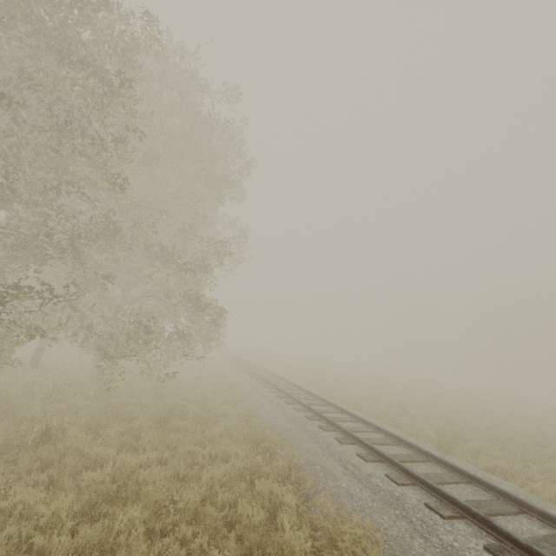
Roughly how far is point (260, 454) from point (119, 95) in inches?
376

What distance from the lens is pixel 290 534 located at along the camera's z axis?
4.02 meters

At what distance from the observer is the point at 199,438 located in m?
7.98

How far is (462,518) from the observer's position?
4.88m

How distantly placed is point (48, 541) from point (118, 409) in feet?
16.7

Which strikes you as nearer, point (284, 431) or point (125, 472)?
point (125, 472)

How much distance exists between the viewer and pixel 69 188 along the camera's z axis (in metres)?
6.67

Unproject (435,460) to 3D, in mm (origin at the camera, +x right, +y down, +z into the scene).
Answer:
(4101, 4734, 7230)

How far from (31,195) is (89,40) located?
154 inches

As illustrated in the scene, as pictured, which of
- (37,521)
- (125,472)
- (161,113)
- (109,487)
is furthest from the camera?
(161,113)

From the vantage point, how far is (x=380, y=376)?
1318 inches

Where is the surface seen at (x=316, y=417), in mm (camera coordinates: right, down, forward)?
(1401, 5055, 10078)

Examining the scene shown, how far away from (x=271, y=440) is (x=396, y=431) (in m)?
5.49

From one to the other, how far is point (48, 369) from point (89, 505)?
10873 millimetres

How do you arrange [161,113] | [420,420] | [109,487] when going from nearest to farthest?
1. [109,487]
2. [161,113]
3. [420,420]

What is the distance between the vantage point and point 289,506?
16.8 ft

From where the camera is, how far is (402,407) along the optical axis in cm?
1570

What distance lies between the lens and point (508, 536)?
4.27m

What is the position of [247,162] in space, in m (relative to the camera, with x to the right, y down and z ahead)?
(-1.68, -6.32, 15.15)

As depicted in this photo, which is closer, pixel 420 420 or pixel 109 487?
pixel 109 487

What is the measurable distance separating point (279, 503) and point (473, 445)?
29.0 feet

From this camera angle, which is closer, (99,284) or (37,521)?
(37,521)

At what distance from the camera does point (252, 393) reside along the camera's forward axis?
13.7 m
